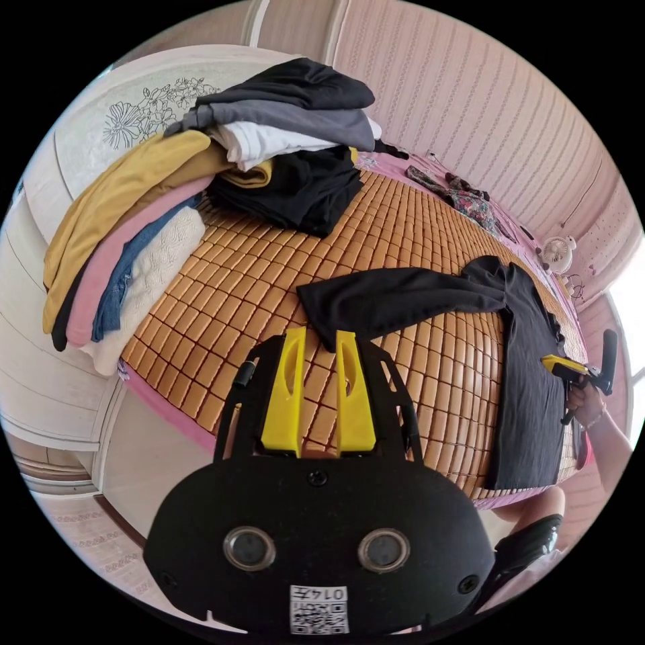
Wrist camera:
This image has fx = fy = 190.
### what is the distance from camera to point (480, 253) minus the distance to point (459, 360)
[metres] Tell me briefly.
Depth-wise, point (480, 253) exceeds point (459, 360) by 0.189 m.

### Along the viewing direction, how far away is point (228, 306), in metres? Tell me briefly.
Looking through the camera, point (228, 306) is about 0.251 m away.

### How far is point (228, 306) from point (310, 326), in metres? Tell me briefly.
The Euclidean distance from point (228, 306) to point (310, 326) measures 0.122 m.

